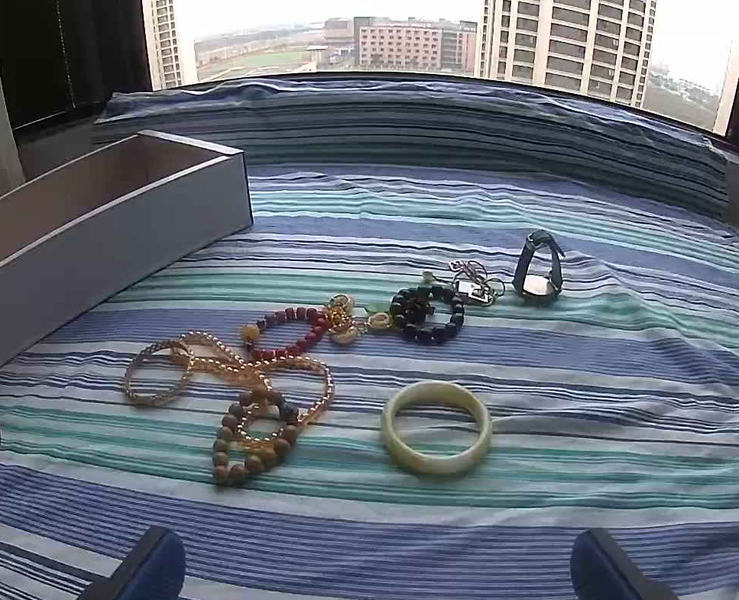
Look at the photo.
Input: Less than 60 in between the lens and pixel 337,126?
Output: Yes.
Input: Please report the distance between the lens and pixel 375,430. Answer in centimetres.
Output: 32.2 cm.
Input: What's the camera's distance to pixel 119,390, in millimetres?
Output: 357 mm.
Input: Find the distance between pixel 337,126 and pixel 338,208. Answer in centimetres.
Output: 22.3 cm.
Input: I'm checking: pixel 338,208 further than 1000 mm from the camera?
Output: No.
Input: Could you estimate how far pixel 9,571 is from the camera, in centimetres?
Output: 21.2 cm.
